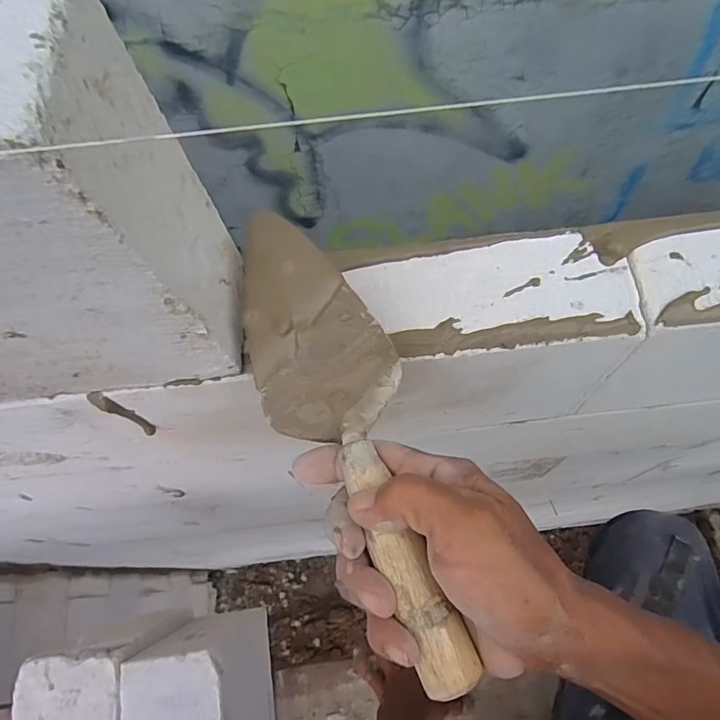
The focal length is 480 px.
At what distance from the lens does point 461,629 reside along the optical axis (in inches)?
8.66

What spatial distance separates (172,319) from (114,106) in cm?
9.8

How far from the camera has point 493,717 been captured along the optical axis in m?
0.620

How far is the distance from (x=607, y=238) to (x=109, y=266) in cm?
33.0

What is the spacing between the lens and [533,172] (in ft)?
3.968

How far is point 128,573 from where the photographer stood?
1.828 meters

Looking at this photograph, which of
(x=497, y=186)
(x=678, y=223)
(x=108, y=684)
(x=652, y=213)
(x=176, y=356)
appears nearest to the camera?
(x=176, y=356)

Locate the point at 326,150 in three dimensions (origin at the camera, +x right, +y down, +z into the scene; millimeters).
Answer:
(-67, -474, 1149)

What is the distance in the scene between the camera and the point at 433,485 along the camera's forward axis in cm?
21.4

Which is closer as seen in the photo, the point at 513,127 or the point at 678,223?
the point at 678,223

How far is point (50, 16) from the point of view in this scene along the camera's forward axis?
0.196 m

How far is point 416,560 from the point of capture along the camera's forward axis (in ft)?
0.744

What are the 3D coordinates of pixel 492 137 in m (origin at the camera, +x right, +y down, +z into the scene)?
(0.315, -0.512, 1.123)

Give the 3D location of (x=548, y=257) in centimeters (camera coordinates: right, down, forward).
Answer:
(14.7, -7.8, 36.2)

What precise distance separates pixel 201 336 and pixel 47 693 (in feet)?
1.504

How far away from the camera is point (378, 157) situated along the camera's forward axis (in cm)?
114.7

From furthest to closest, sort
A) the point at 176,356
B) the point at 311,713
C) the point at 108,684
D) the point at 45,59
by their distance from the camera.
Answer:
the point at 311,713 → the point at 108,684 → the point at 176,356 → the point at 45,59

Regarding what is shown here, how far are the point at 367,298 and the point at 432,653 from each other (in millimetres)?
237

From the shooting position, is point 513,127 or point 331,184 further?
point 331,184

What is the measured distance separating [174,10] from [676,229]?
893 mm

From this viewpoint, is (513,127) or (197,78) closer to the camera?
(197,78)

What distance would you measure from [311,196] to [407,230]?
25.8cm

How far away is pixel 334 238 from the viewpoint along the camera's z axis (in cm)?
137.6
